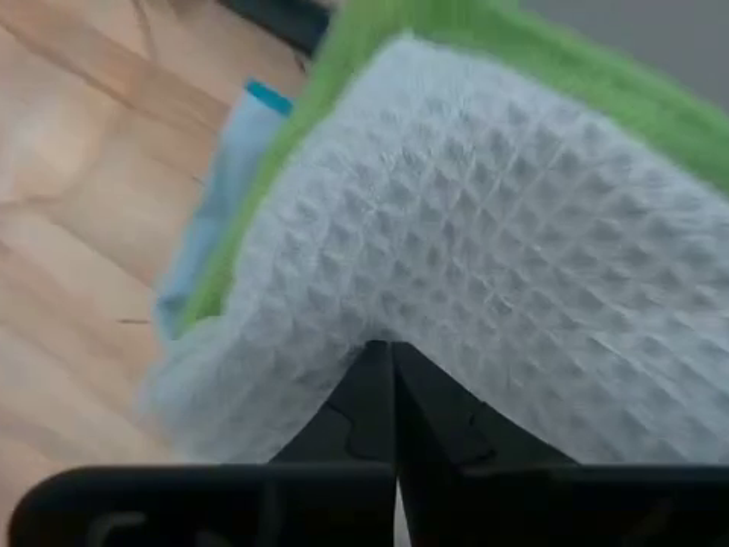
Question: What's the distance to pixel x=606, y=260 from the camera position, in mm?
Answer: ~109 millimetres.

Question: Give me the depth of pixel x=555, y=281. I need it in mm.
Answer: ~111 millimetres.

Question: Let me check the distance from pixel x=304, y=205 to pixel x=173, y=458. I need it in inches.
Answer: ~7 inches.

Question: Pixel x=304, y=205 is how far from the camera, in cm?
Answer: ~11 centimetres.

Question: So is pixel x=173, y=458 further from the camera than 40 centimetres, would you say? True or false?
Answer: False.

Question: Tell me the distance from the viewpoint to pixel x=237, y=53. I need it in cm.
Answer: ~24 centimetres.

